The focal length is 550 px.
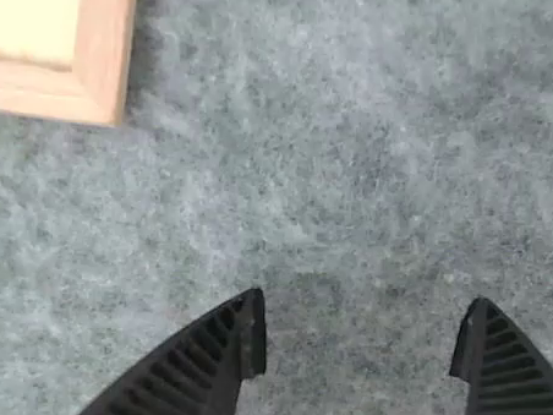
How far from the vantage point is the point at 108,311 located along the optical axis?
0.417ft

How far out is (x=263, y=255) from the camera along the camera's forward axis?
0.431 feet

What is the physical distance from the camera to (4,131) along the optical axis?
4.78 inches

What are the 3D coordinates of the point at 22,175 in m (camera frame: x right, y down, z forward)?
(-0.055, -0.007, 0.123)

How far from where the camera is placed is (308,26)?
0.130 m

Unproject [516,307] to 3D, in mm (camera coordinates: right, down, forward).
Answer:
(62, 26, 142)

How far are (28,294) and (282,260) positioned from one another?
0.057m

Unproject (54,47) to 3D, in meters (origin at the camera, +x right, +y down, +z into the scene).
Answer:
(-0.046, -0.033, 0.117)

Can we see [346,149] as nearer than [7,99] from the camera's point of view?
No

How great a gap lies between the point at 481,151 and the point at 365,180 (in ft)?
0.100

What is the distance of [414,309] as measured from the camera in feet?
0.449

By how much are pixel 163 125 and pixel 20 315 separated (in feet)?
0.172

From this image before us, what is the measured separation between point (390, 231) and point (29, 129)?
8.5cm

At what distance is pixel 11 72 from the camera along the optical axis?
0.112 metres

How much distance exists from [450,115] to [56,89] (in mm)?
90

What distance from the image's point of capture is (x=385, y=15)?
0.132 metres

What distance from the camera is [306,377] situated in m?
0.133

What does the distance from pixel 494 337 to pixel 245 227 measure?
5.9cm

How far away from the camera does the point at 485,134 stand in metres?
0.137
